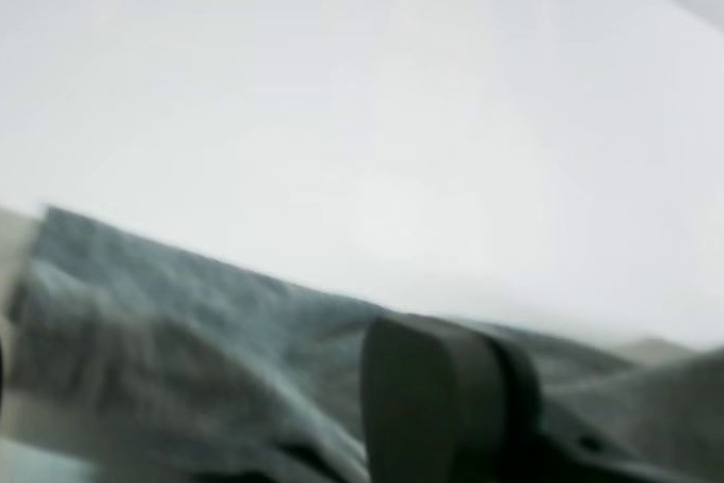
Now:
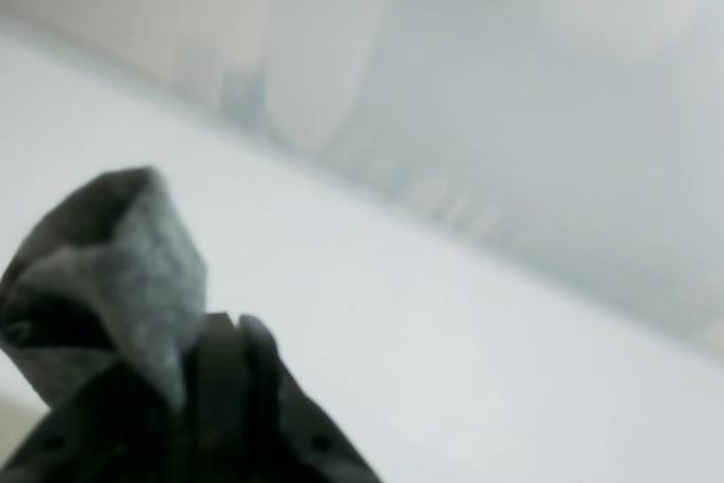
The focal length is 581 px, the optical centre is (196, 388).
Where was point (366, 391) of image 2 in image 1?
[363, 108]
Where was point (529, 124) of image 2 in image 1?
out of view
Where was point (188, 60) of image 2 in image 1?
out of view
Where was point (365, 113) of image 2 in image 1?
out of view
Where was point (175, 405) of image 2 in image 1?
moved
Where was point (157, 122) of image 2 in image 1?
out of view
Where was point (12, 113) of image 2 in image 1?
out of view
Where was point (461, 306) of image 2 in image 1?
out of view
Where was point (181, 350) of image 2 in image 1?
moved
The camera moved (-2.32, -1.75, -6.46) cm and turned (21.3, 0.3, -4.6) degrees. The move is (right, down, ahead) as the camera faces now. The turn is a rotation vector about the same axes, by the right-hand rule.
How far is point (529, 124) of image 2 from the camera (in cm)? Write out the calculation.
In image 1: out of view, so can't triangulate
Depth ≈ 43.1 cm
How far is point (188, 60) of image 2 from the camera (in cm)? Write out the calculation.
In image 1: out of view, so can't triangulate
Depth ≈ 42.3 cm
